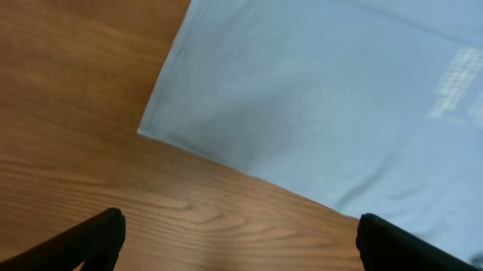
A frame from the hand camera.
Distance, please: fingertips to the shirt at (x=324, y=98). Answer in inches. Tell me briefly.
About 7.2 inches straight-line.
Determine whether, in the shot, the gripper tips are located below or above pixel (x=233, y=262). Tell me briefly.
In the shot, the gripper tips are above pixel (x=233, y=262).
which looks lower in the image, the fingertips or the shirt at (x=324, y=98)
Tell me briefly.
In the image, the fingertips appear lower than the shirt at (x=324, y=98).
